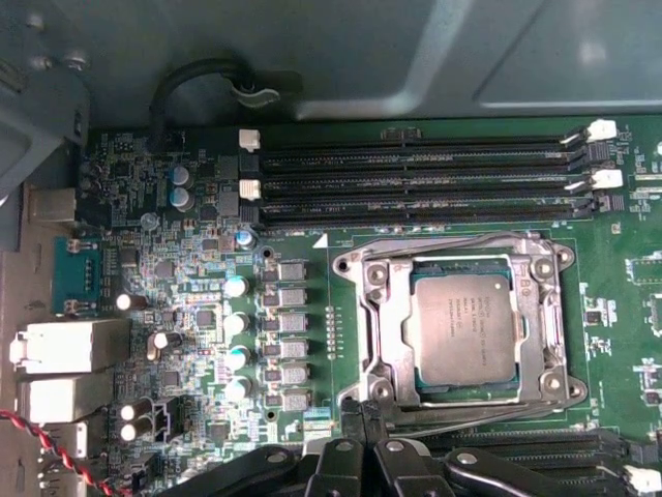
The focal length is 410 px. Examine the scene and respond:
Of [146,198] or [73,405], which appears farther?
[146,198]

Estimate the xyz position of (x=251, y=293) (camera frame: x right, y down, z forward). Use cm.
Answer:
(-3.3, 1.7, 17.2)

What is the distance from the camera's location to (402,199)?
0.572 ft

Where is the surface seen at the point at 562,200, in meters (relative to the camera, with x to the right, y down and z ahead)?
(0.100, -0.023, 0.176)

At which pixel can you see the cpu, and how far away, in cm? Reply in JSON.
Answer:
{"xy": [461, 329], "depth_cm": 16.3}

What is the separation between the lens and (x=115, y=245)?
6.83 inches

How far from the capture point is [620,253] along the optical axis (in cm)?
17.6

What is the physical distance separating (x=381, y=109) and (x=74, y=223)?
0.13 metres

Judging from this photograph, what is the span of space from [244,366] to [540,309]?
0.403 ft

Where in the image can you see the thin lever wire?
(453, 428)

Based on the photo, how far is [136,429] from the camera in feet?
0.51

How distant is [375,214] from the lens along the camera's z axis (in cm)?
17.4

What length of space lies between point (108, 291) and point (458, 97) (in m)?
0.17

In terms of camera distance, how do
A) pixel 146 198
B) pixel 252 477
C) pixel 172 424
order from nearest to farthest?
pixel 252 477 → pixel 172 424 → pixel 146 198

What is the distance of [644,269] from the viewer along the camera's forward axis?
175 mm

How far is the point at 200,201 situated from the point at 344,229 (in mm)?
63

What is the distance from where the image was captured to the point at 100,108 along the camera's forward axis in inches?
6.27

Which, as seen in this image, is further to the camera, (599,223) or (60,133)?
(599,223)

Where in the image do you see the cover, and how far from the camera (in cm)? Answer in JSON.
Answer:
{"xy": [372, 310], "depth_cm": 16.7}

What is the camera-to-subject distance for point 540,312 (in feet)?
0.55
